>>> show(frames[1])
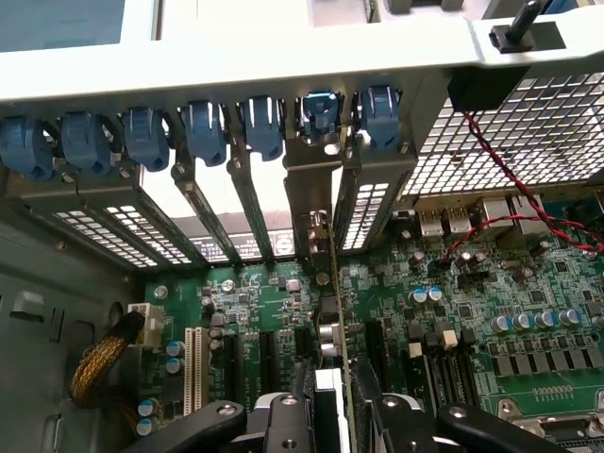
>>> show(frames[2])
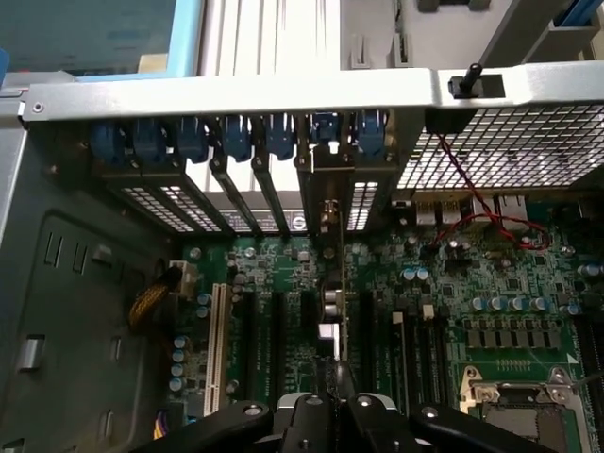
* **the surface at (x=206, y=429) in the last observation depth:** 0.091 m
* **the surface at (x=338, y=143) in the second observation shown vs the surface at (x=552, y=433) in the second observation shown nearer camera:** the surface at (x=338, y=143) in the second observation shown
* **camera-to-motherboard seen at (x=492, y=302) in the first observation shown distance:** 0.222 m
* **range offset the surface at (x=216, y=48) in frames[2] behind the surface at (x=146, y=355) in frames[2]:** 0.109 m
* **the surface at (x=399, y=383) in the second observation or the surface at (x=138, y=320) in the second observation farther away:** the surface at (x=399, y=383) in the second observation
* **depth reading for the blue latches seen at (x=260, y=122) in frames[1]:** 0.123 m
